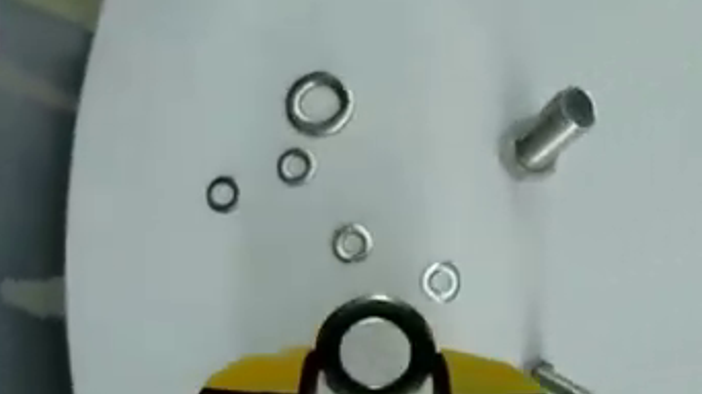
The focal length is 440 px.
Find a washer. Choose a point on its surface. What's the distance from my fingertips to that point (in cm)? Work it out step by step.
Where the fingertips would meet: at (372, 364), depth ≈ 12.5 cm
Washer: at (313, 126), depth ≈ 22.5 cm
Forward = object depth − fingertip depth = 22.5 − 12.5 = 10.0 cm
Right of the fingertips ≈ -2.8 cm
Down from the fingertips ≈ -8.2 cm
Distance = √(forward² + right² + down²) = √(10.0² + (-2.8)² + (-8.2)²) = 13.2 cm
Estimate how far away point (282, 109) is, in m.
0.230
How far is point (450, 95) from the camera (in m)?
0.228
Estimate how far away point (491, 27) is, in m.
0.237
